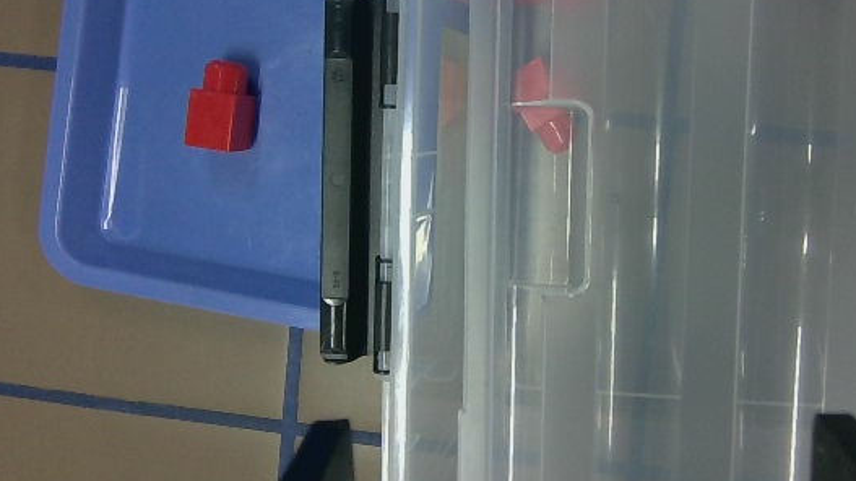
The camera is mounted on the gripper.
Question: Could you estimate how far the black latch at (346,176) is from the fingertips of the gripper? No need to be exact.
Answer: ~22 cm.

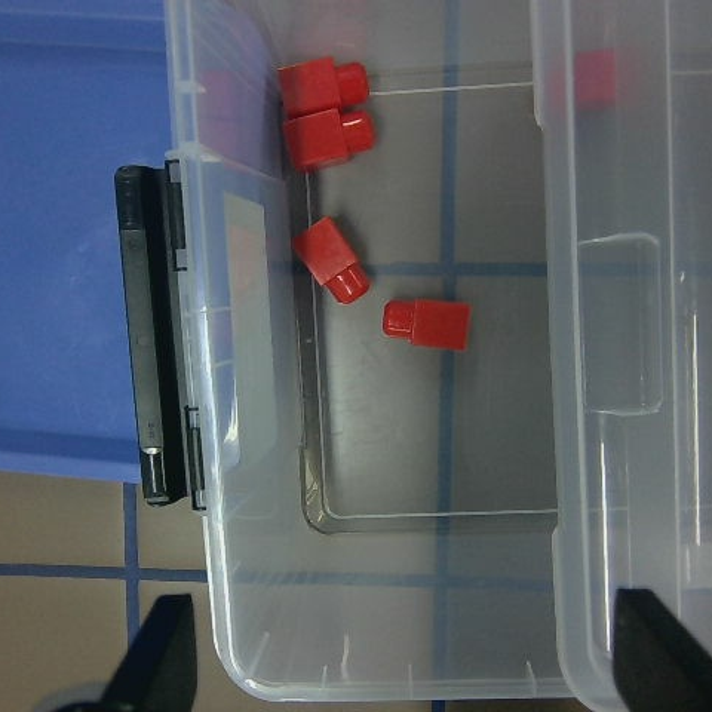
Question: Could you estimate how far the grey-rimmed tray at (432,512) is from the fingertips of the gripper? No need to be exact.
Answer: ~36 cm.

